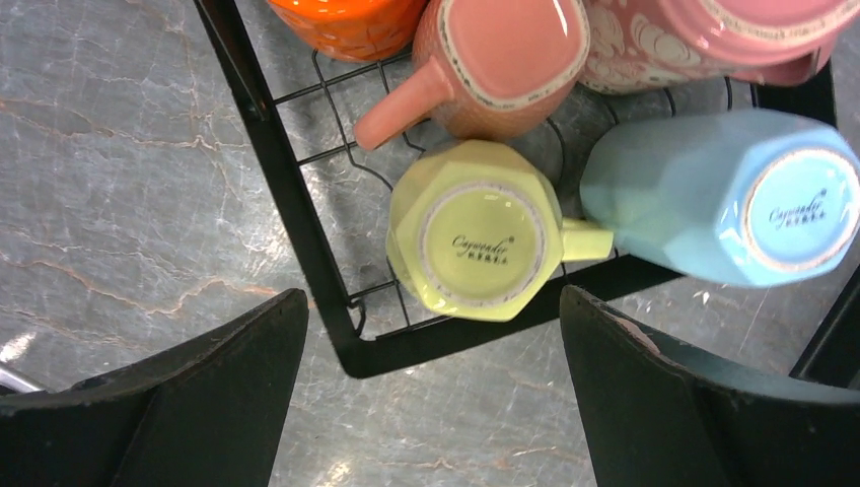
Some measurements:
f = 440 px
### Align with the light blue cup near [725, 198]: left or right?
right

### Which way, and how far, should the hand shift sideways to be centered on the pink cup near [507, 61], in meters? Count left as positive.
-0.03

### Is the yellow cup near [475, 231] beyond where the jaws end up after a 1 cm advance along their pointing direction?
Yes

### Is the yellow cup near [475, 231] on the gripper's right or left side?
right

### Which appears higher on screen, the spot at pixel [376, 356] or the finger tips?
The finger tips

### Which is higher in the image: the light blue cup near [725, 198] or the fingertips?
The light blue cup near [725, 198]

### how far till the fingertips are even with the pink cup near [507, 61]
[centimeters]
7

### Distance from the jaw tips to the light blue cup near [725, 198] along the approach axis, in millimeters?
34

